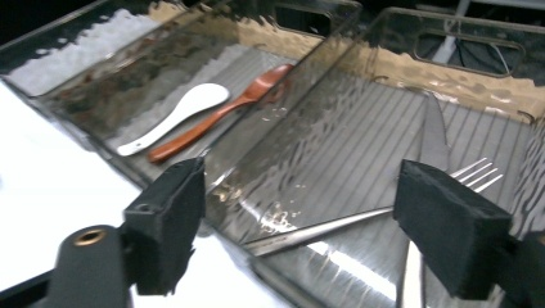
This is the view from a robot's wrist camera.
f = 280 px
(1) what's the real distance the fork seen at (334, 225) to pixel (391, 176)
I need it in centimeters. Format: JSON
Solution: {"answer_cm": 6.7}
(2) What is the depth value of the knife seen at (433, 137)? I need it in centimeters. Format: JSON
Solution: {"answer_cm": 25.0}
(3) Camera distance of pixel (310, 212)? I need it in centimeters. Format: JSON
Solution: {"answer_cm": 22.2}
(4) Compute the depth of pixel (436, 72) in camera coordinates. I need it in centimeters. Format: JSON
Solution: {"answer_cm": 27.6}
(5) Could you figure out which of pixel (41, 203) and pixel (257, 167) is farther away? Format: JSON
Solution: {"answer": "pixel (41, 203)"}
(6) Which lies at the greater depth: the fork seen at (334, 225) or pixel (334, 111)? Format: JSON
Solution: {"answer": "pixel (334, 111)"}
